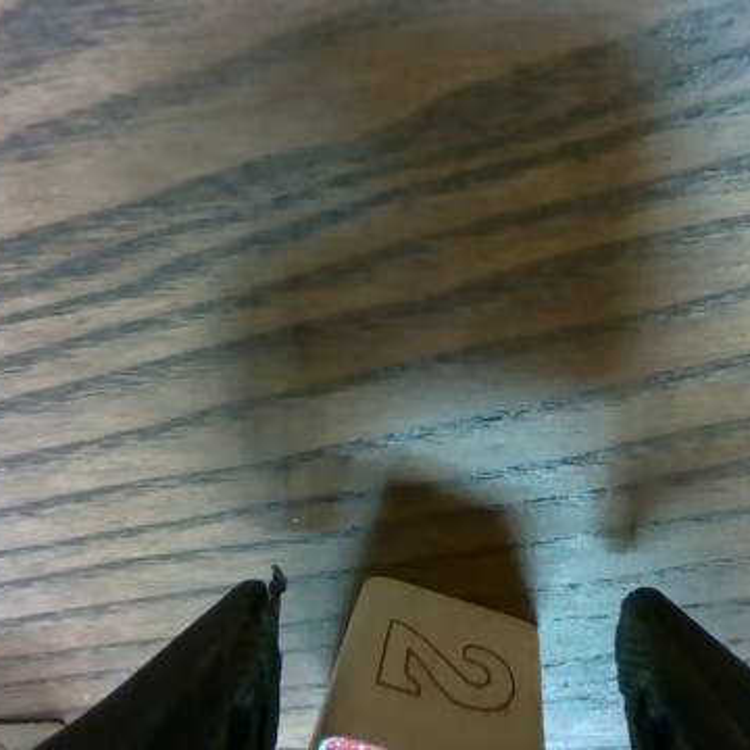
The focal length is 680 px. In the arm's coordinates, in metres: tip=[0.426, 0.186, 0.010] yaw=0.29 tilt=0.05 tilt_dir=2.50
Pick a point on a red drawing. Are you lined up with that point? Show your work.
Red drawing: at (482, 694)
Going straight down, the gripper lands at: (467, 557)
Gap right in the picture ≈ 0.003 m
Gap up in the picture ≈ -0.011 m
Picture right, in the arm's axes = (cos(yaw), sin(yaw)) = (cos(0.29), sin(0.29)) = (0.958, 0.286)
Picture up, in the arm's axes = (-sin(yaw), cos(yaw)) = (-0.286, 0.958)
Move = gap right × picture right + gap up × picture up = 0.003 × (0.958, 0.286) + (-0.011) × (-0.286, 0.958) = (0.006, -0.010) m
Goal = tip + move = (0.426, 0.186) + (0.006, -0.010) = (0.432, 0.176) m
Distance to move = √(0.006² + (-0.010)²) = 0.012 m
Lined up (within 0.02 m)? 0.012 < 0.02, so yes
